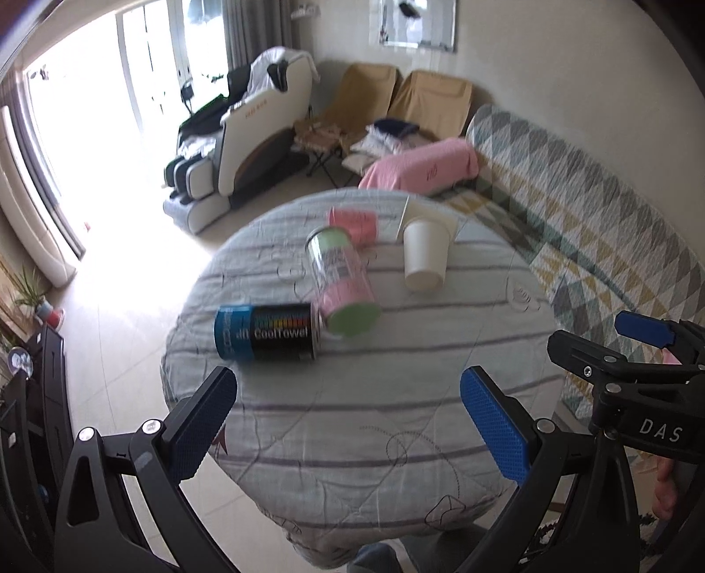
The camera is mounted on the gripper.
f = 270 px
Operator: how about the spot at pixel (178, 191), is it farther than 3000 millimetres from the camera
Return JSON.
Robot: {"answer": false}
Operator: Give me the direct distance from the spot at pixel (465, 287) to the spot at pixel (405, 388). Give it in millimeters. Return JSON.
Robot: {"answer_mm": 178}
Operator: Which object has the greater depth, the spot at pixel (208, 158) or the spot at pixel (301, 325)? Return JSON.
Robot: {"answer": "spot at pixel (208, 158)"}
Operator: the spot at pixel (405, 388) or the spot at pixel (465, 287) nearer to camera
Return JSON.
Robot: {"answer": "spot at pixel (405, 388)"}
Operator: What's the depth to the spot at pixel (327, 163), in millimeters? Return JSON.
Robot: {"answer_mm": 1959}
